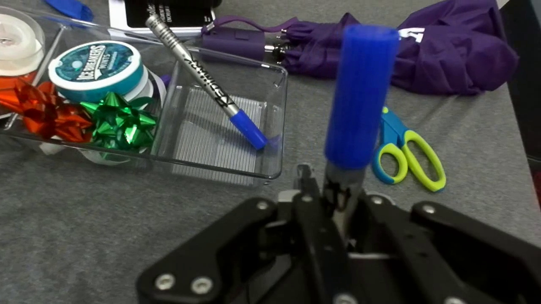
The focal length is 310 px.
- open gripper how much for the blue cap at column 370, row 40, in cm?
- 1.8 cm
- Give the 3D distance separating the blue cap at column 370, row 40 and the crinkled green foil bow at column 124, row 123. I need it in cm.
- 22.8 cm
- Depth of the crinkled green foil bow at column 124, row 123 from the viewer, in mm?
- 266 mm
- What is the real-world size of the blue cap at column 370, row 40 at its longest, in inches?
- 2.1 in
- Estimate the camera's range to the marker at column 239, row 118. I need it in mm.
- 317 mm
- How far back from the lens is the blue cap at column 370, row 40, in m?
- 0.102 m
